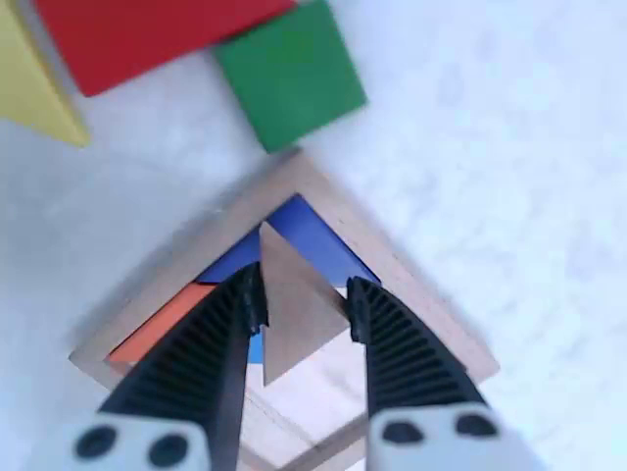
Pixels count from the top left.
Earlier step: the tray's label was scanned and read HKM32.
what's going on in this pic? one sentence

A gripper with black fingers holds a wood-coloured triangle over a wooden tray with coloured pieces in it, with red, green and yellow pieces lying nearby on a pale surface.

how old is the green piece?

can't tell from a photo

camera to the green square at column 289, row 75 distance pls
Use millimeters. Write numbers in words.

one hundred thirty-one millimetres

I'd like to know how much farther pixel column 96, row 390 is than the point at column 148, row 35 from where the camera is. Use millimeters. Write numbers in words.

fifty-seven millimetres

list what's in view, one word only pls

shapes

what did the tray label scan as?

HKM32

